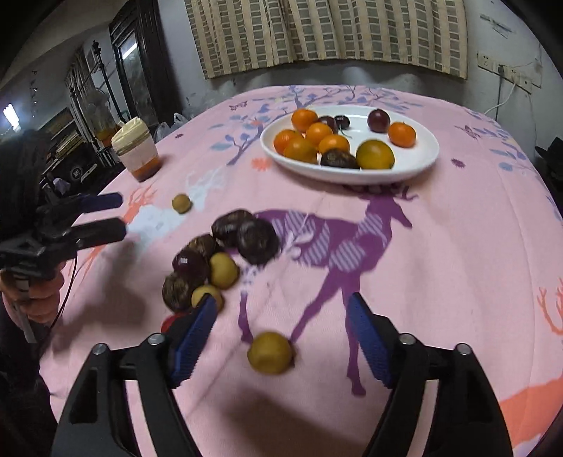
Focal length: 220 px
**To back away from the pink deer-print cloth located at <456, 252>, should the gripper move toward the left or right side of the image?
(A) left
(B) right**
A

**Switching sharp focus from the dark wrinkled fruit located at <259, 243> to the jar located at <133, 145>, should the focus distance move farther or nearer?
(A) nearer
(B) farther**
B

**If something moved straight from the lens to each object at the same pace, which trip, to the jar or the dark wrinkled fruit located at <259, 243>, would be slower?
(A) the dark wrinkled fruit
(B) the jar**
B

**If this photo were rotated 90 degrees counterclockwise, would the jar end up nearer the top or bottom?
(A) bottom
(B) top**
A

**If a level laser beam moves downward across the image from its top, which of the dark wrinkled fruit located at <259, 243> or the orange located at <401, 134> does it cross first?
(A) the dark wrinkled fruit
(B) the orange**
B

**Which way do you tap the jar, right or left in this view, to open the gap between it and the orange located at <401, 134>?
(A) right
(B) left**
B

